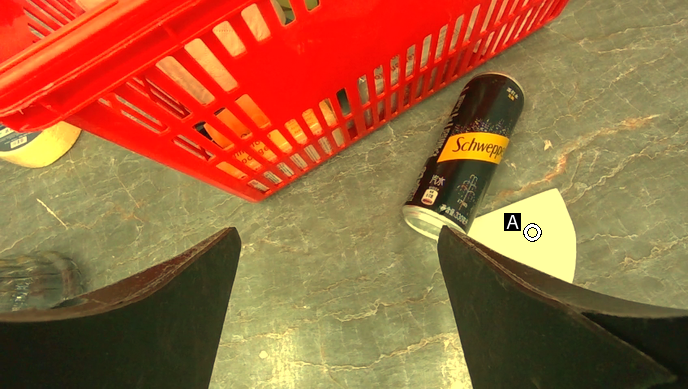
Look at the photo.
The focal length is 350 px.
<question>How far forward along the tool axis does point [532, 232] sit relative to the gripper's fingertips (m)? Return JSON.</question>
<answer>{"estimate_m": 0.085}</answer>
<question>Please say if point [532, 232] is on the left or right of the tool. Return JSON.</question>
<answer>{"estimate": "right"}</answer>
